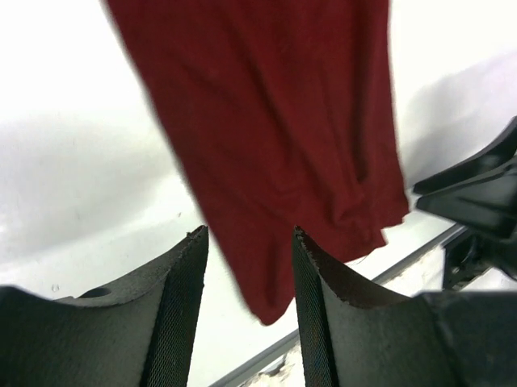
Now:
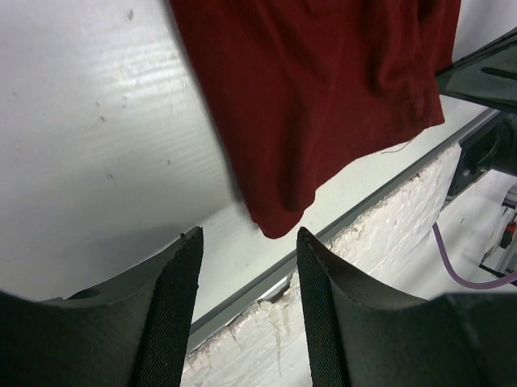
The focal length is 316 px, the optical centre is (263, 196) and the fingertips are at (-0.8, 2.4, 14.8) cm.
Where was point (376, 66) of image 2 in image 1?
[332, 213]
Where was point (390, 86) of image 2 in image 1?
[343, 224]
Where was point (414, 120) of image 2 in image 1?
[363, 244]
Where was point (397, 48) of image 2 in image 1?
[346, 200]
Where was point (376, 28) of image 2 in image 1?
[325, 193]
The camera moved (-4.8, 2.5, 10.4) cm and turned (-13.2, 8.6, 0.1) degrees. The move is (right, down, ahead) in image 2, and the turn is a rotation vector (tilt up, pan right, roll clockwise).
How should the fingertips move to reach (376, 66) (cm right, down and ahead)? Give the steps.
In image 1: (332, 213)
Lens distortion: small
Without the rotation = (332, 213) rotated by (13.2, -8.6, -0.1) degrees = (284, 140)
Disparity in x = 284 − 376 = -92 px
Pixels from centre = 284 − 263 = 21 px
Depth = (focal length × move right − pixels from centre × move ahead) ÷ disparity = (316 × (-4.8) − 21 × 10.4) ÷ (-92) = (-1516.8 − 218.4) ÷ (-92) = -1735.2 ÷ (-92) = 18.9 cm
Right of the camera = (x − centre x) × depth ÷ focal length = (376 − 263) × 18.9 ÷ 316 = 6.8 cm
Down from the camera = (y − centre y) × depth ÷ focal length = (66 − 196) × 18.9 ÷ 316 = -7.8 cm
From the fingertips = (right, down, depth) − fingertips = (6.8, -7.8, 18.9) − (-0.8, 2.4, 14.8) = (7.6, -10.2, 4.1) cm
Is that point where the fingertips would close? no
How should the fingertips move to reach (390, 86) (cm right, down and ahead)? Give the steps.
In image 1: (343, 224)
Lens distortion: small
Without the rotation = (343, 224) rotated by (13.2, -8.6, -0.1) degrees = (294, 151)
Disparity in x = 294 − 390 = -96 px
Pixels from centre = 294 − 263 = 31 px
Depth = (focal length × move right − pixels from centre × move ahead) ÷ disparity = (316 × (-4.8) − 31 × 10.4) ÷ (-96) = (-1516.8 − 322.4) ÷ (-96) = -1839.2 ÷ (-96) = 19.2 cm
Right of the camera = (x − centre x) × depth ÷ focal length = (390 − 263) × 19.2 ÷ 316 = 7.7 cm
Down from the camera = (y − centre y) × depth ÷ focal length = (86 − 196) × 19.2 ÷ 316 = -6.7 cm
From the fingertips = (right, down, depth) − fingertips = (7.7, -6.7, 19.2) − (-0.8, 2.4, 14.8) = (8.5, -9.1, 4.4) cm
Is that point where the fingertips would close? no
